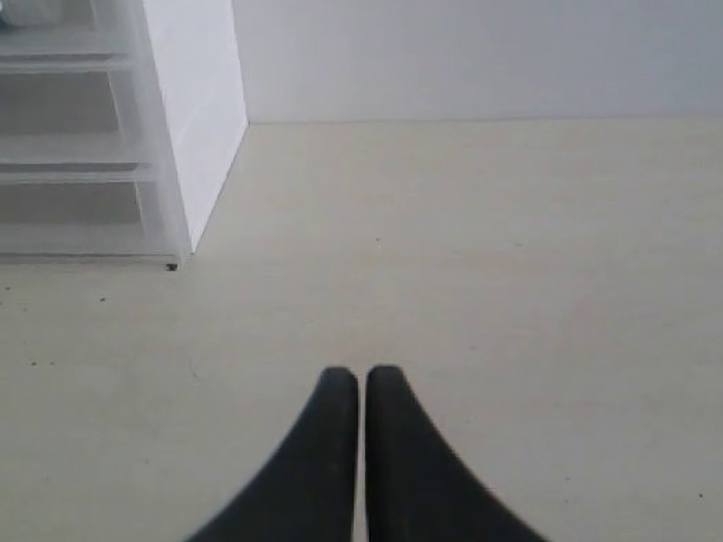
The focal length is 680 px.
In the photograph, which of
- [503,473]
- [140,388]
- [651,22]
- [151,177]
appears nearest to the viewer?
[503,473]

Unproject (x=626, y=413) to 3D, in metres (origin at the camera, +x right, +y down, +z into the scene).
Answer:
(0.138, 0.074, 0.362)

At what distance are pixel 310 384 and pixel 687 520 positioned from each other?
0.641ft

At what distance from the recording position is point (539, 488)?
0.327 m

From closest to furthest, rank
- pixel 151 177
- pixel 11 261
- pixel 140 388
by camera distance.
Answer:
pixel 140 388, pixel 151 177, pixel 11 261

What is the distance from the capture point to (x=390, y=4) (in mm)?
610

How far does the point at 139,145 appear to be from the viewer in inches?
17.55

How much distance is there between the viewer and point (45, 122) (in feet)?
1.443

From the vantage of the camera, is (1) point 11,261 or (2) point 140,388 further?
(1) point 11,261

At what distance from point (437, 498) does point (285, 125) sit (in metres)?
0.633

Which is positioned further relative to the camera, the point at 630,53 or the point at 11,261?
the point at 630,53

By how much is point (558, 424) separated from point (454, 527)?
0.304m

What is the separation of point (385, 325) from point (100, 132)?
22.2 centimetres

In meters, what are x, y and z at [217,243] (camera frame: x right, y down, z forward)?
(-0.107, -0.020, 0.509)

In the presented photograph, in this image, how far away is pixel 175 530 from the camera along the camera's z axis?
0.318 meters

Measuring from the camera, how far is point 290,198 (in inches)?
22.11

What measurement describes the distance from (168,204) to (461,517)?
426mm

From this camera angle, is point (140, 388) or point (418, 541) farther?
point (140, 388)

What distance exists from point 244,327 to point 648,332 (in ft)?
0.804

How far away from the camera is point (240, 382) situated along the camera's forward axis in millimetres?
391

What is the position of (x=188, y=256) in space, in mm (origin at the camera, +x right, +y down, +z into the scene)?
(-124, -11, 494)

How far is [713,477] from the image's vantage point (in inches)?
12.91

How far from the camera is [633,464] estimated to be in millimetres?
336
